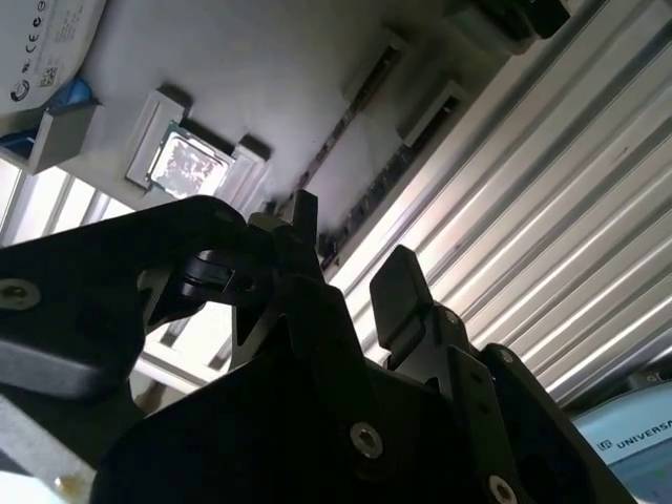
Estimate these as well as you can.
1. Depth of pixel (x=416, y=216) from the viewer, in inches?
9.8 in.
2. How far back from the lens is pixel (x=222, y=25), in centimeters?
19.6 cm.
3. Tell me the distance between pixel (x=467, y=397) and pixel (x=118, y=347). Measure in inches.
2.6 in.
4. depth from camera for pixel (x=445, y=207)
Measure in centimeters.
24.7 cm.
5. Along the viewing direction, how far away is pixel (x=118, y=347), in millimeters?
66 mm.
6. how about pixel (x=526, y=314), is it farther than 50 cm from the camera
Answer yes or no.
No.
